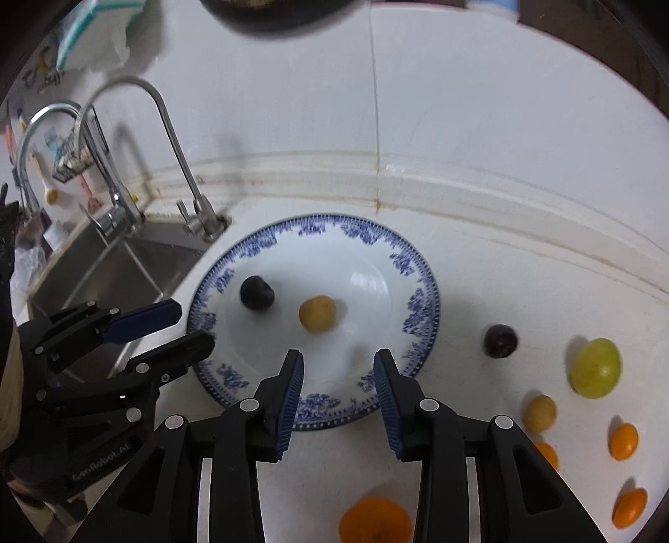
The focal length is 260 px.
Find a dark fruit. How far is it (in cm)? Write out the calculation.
Position in the image: (256, 293)
Opposite edges: (243, 282), (269, 308)
Apparent size = sqrt((269 - 243)^2 + (308 - 282)^2) = 37 px
Actual size: about 3.2 cm
Depth = focal length * actual size / apparent size = 260 * 3.2 / 37 = 22.5 cm
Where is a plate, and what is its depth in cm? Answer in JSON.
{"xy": [422, 301], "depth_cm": 19.9}
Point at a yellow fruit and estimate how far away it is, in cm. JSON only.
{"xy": [317, 313], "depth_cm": 19.4}
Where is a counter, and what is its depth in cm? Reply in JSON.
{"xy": [523, 284], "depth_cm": 21.2}
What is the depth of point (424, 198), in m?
0.284
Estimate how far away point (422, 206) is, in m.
0.292
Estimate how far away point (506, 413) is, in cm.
14.2
